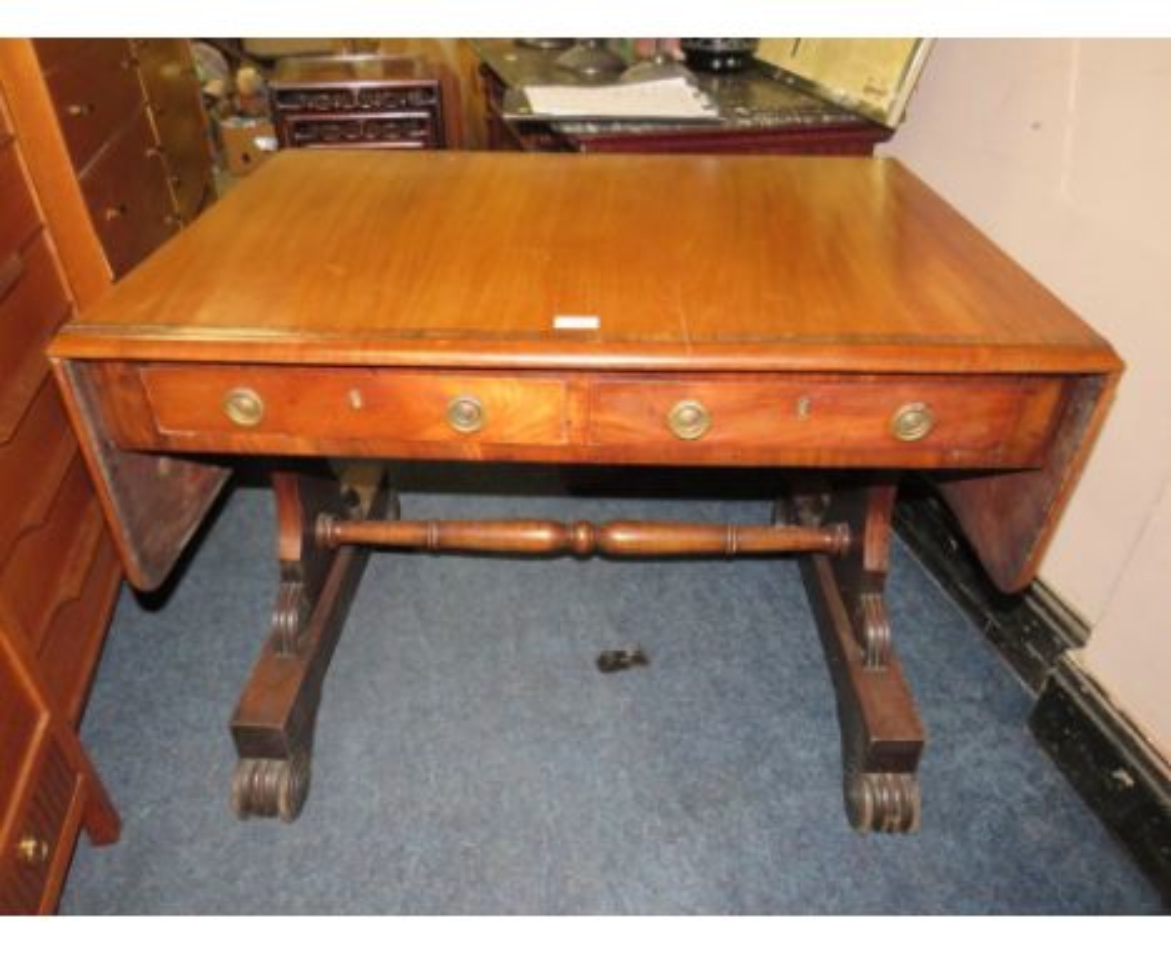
* **the table apron seen at (579, 416) z-depth (inches):** 42.7
* **the spot at pixel (616, 701) z-depth (inches):** 61.4
* **3D distance between the table top seen at (586, 271) and the mahogany sofa table seen at (586, 376) (inches):** 5.3
* **distance the table apron seen at (579, 416) to the cabinet drawer seen at (834, 416) (inches):** 9.1
* **farther of the cabinet drawer seen at (834, 416) and the spot at pixel (1047, 767):** spot at pixel (1047, 767)
